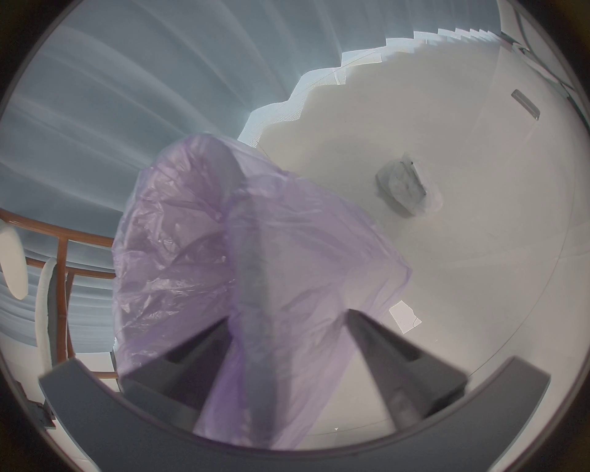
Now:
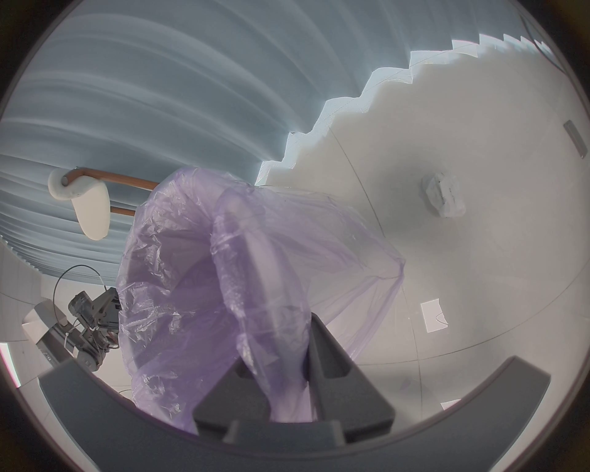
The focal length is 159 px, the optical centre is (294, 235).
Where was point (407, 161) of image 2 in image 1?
[354, 158]
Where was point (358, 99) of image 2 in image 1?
[286, 104]
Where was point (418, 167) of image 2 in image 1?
[368, 162]
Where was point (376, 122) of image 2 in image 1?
[309, 124]
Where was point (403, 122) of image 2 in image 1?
[341, 118]
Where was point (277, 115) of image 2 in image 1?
[193, 131]
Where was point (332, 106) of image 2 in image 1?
[258, 116]
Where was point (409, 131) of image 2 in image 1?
[349, 126]
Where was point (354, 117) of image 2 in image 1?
[283, 124]
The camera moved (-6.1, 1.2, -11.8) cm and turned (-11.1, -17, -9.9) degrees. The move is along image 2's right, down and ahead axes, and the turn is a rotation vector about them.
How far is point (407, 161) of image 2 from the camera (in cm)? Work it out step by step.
Same point in image 1: (354, 158)
Lens distortion: too large to triangulate
Depth ≈ 32.6 cm
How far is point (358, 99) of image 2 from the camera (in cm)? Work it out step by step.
Same point in image 1: (286, 104)
Lens distortion: too large to triangulate
Depth ≈ 41.7 cm
